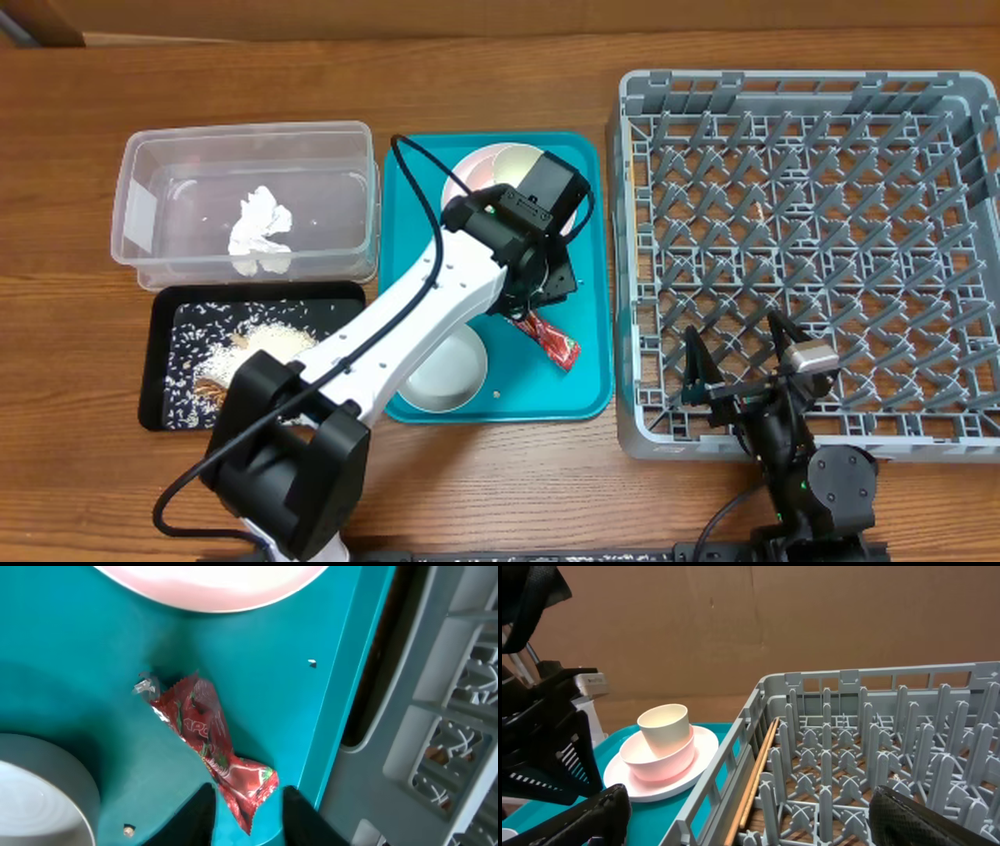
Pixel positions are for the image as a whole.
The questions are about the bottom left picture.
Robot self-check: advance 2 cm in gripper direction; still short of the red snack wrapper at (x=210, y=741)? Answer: Yes
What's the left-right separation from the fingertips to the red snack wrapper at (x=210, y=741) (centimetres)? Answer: Left 2.0 cm
